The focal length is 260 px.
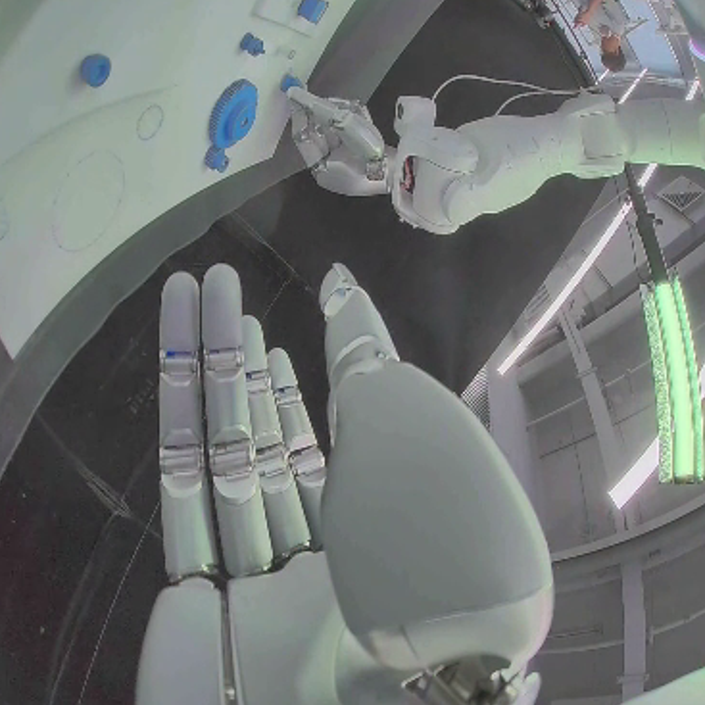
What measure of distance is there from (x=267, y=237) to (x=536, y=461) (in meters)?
2.925

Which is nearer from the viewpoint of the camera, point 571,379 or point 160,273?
point 160,273

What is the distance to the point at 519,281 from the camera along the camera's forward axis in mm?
1147

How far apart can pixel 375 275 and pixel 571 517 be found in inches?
102.75

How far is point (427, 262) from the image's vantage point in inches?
42.04

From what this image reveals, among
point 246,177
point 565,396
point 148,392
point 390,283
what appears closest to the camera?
point 246,177

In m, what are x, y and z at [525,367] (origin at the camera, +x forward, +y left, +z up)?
(2.541, -1.958, -0.093)

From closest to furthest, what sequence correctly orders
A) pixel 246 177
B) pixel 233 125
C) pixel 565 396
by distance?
pixel 233 125
pixel 246 177
pixel 565 396

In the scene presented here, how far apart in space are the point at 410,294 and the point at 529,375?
2239 mm

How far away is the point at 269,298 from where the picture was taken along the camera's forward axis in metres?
0.891

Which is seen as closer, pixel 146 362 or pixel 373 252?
pixel 146 362

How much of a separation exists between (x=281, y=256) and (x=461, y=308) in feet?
2.739

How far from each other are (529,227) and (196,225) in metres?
1.328

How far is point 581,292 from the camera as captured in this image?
2.365 m

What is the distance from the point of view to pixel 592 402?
1701 mm

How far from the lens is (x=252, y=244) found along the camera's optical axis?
88.5cm

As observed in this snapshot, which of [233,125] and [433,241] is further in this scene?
[433,241]

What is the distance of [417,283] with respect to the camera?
1.103 m

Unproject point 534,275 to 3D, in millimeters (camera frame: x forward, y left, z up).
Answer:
(1140, -944, 350)

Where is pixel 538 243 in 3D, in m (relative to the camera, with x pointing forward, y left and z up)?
(1.068, -0.923, 0.471)

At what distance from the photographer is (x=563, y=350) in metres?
2.321

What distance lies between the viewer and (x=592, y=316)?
2283 mm

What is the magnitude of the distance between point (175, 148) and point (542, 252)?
4.839ft
